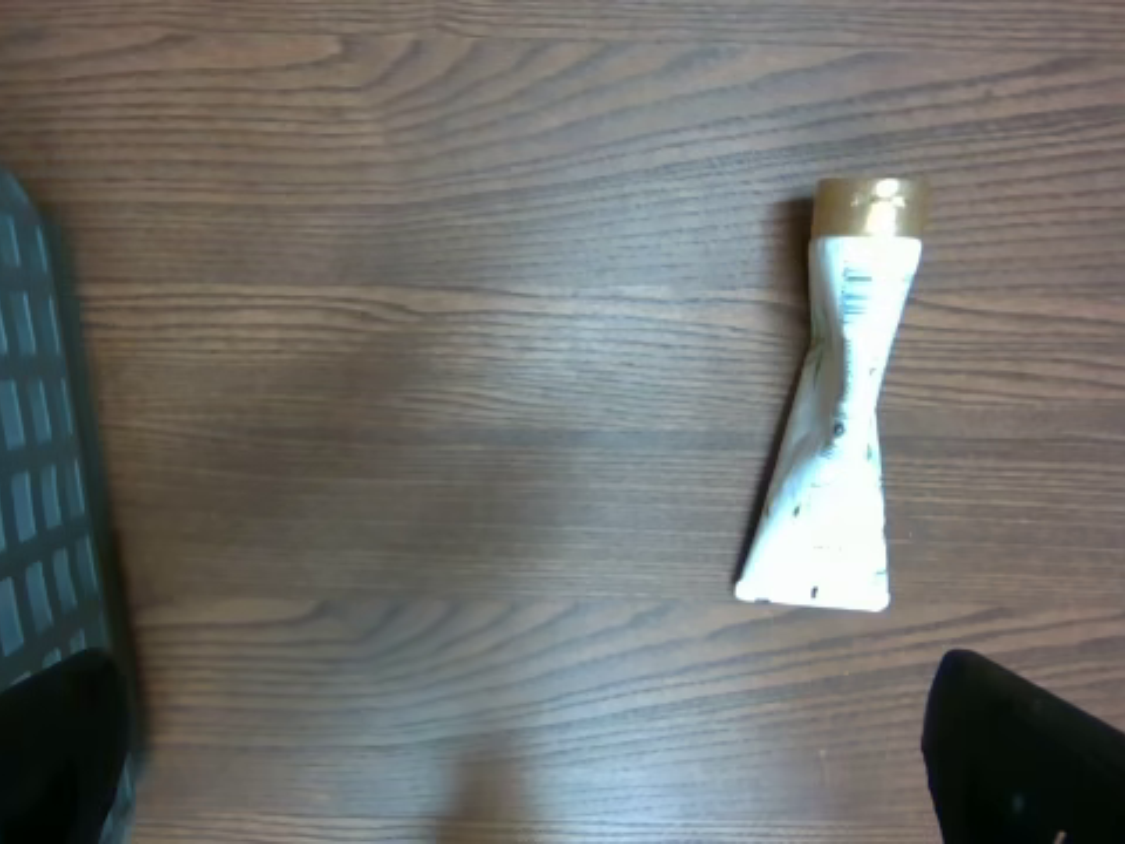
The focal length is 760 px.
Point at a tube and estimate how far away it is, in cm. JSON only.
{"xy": [816, 561], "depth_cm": 37.4}
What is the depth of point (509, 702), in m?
0.41
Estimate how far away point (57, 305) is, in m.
0.36
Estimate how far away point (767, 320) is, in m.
0.39
